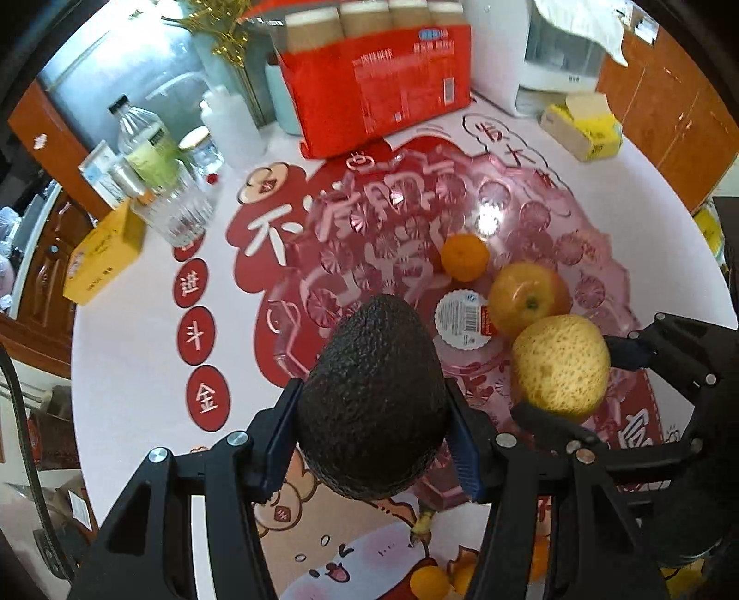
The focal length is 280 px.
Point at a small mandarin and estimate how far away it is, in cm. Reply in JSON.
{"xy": [464, 257], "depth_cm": 21.6}
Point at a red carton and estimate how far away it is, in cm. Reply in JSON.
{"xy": [377, 76], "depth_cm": 24.0}
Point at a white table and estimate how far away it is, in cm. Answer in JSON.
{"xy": [134, 369], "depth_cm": 24.7}
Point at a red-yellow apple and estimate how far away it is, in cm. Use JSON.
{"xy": [529, 298], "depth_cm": 17.5}
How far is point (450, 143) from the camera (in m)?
0.32
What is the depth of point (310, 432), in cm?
8.3
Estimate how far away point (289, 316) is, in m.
0.18
